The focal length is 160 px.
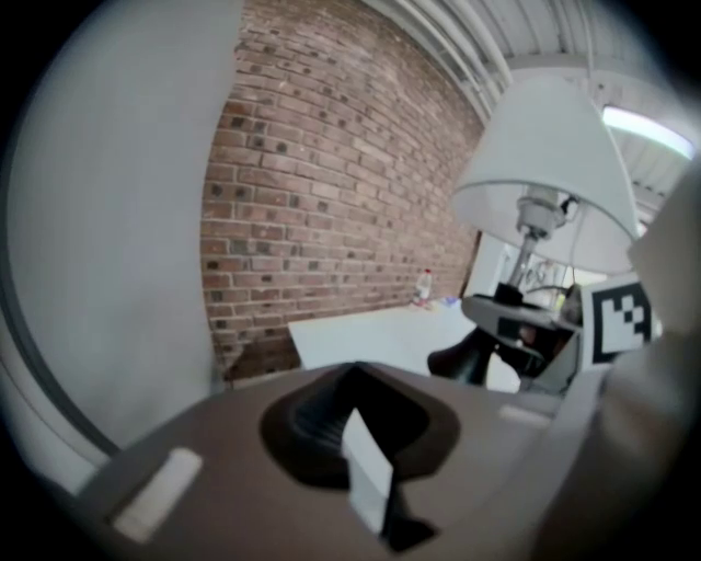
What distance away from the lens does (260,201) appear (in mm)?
466

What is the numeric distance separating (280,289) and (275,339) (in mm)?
235

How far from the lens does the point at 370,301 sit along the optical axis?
89.5cm

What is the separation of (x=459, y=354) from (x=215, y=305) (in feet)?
2.262

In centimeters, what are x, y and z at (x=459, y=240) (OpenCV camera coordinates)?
(92.3, -34.0, 125.1)

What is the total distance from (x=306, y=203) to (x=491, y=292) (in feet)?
5.949

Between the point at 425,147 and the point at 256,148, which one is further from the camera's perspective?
the point at 425,147

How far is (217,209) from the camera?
404mm

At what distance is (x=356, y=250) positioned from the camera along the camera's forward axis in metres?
0.733

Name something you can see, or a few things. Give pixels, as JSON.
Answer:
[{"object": "ceiling light", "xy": [648, 128]}]

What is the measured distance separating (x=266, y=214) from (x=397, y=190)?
1.975 feet

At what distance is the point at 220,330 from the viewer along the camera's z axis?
51.8cm

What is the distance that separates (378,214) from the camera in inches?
28.61

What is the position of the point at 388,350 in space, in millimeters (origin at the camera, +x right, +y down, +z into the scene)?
(114, 219, 486)

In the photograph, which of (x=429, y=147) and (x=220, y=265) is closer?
(x=220, y=265)

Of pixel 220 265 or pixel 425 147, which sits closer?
pixel 220 265

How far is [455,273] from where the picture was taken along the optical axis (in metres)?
1.394

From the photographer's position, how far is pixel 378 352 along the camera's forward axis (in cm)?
46.9
